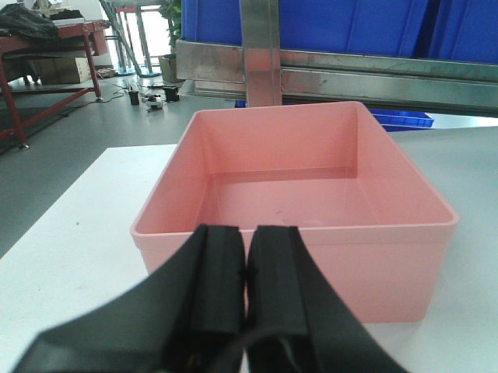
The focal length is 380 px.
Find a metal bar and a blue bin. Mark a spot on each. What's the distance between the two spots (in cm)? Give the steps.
Metal bar: pixel (260, 13), depth ≈ 63.8 cm
Blue bin: pixel (353, 26), depth ≈ 69.1 cm
Gap in the image plane ≈ 17.0 cm
Depth gap = 69.1 - 63.8 = 5.3 cm
Total distance = √(gap in the image plane² + depth gap²) = √(17.0² + 5.3²) = 17.8 cm
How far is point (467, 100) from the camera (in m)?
0.70
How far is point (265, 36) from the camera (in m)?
0.66
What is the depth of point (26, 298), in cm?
38.2
